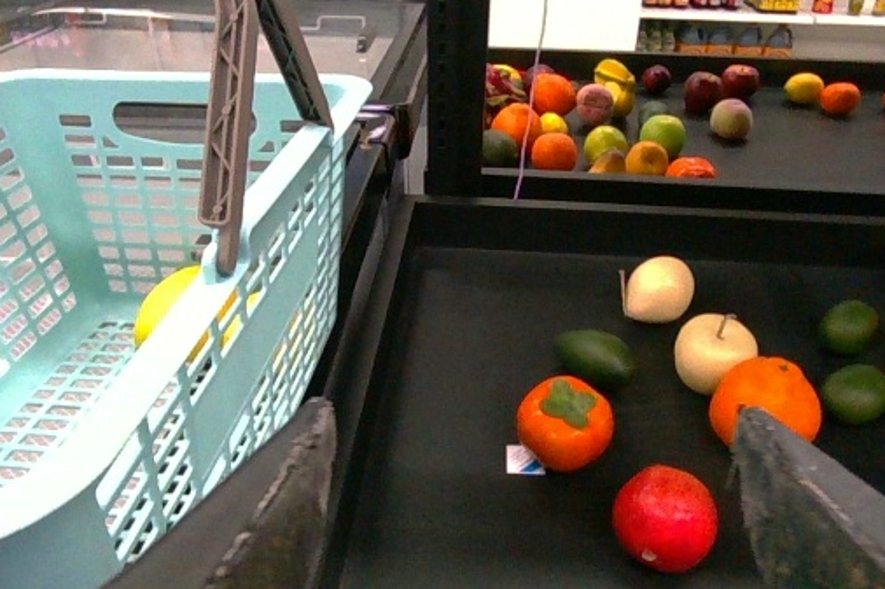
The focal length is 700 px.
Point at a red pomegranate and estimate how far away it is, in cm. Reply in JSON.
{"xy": [663, 516], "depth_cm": 53.9}
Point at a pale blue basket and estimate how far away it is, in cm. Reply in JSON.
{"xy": [34, 378], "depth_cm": 49.1}
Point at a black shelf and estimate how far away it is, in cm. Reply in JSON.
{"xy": [438, 553], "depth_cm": 56.9}
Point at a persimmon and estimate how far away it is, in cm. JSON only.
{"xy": [562, 422], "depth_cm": 62.4}
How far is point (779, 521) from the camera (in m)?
0.09
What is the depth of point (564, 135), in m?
1.21
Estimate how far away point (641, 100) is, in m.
1.56
